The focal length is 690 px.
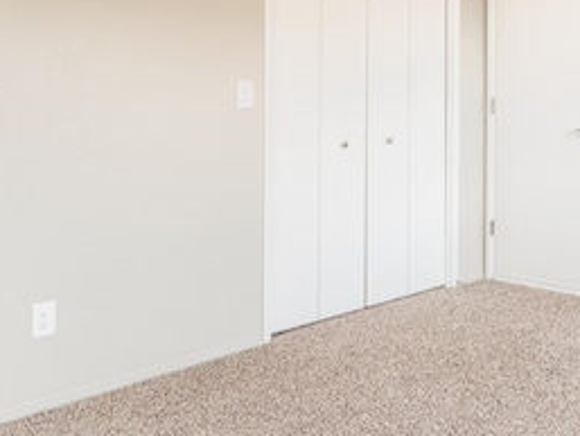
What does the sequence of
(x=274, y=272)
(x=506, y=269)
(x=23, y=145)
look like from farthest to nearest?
(x=506, y=269) → (x=274, y=272) → (x=23, y=145)

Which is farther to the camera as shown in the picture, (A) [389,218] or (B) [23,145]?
(A) [389,218]

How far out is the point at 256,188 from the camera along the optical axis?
3113 mm

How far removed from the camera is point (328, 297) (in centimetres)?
351

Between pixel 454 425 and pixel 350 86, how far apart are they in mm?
1779

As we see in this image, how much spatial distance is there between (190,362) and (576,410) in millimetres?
1550

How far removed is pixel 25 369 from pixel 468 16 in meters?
2.72

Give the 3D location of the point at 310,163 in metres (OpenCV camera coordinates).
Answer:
(0.11, -0.27, 3.37)

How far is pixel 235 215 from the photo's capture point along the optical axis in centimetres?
308

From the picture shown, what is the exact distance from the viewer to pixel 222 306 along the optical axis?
3108 millimetres

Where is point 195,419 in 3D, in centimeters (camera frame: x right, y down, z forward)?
(-29, 65, 252)

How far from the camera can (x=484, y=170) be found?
3.94m

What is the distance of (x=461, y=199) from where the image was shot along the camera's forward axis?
390 cm

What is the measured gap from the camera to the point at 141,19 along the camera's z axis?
2.74m

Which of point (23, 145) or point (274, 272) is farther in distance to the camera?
point (274, 272)

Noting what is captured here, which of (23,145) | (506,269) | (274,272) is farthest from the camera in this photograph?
(506,269)

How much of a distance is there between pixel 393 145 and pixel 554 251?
107 cm

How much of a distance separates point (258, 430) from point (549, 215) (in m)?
2.07

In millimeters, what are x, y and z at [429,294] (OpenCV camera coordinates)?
(780, 419, 3788)

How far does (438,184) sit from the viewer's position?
3.82 meters

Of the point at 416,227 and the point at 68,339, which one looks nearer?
the point at 68,339

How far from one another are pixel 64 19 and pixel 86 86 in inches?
9.8

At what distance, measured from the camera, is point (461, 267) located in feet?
13.0
